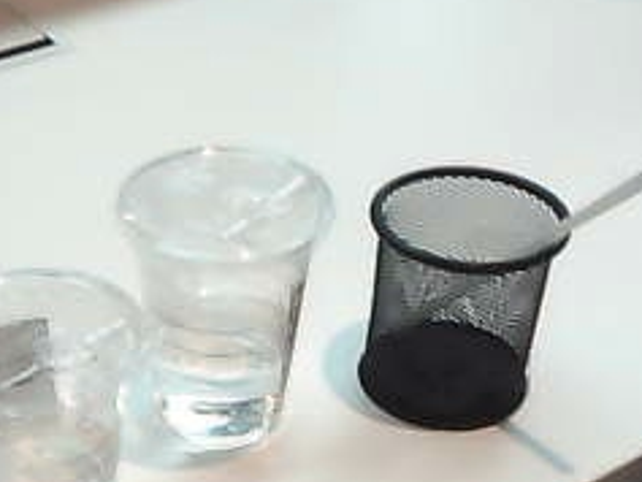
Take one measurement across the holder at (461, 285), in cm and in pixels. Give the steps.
True size ≈ 12.8 cm
Edge pixels: (401, 417), (499, 171)
Size in the image = √((499 - 401)² + (417 - 171)²) = 265 px
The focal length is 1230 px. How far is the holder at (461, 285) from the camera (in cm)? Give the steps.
Depth = focal length × true size / size in the image = 1230 × 12.8 / 265 = 59.4 cm
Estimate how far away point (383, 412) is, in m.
0.617
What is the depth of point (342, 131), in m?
0.837
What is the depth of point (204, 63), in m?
0.923
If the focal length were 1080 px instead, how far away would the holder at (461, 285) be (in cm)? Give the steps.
Depth = focal length × true size / size in the image = 1080 × 12.8 / 265 = 52.2 cm
